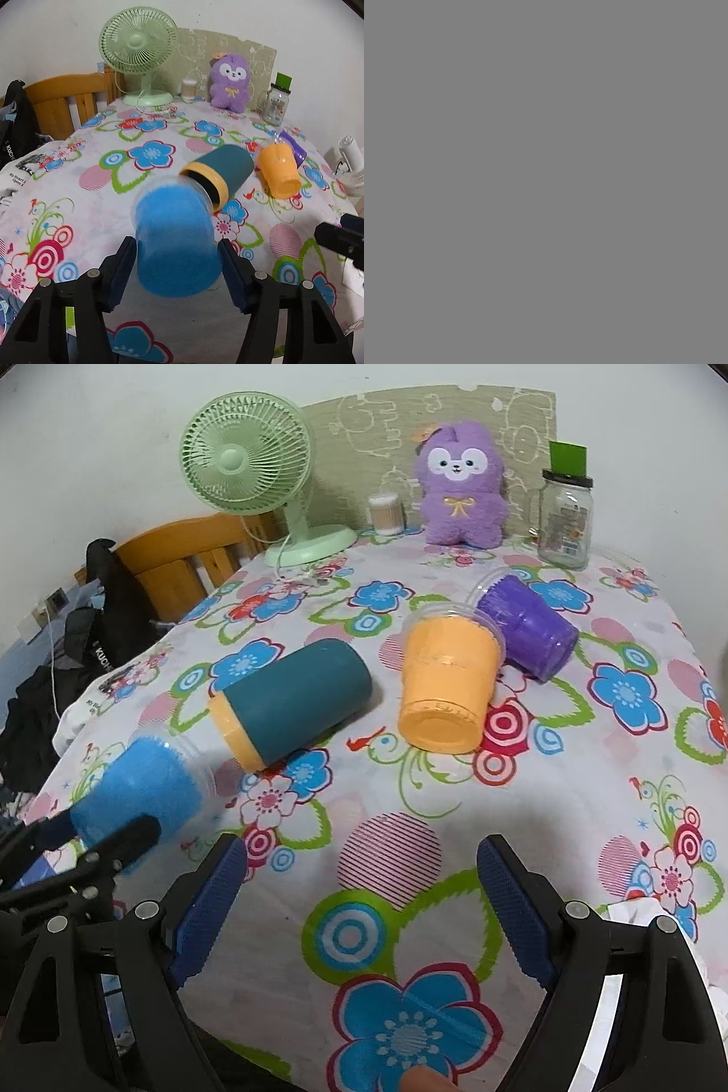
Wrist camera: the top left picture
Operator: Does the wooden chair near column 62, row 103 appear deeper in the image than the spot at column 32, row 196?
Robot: Yes
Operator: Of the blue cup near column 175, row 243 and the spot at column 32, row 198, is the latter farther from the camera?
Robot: Yes
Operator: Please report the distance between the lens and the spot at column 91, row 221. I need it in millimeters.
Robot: 186 mm
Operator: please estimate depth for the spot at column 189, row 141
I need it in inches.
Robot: 13.4 in
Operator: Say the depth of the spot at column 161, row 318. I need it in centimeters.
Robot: 11.7 cm
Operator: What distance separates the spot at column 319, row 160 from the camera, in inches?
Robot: 15.2 in
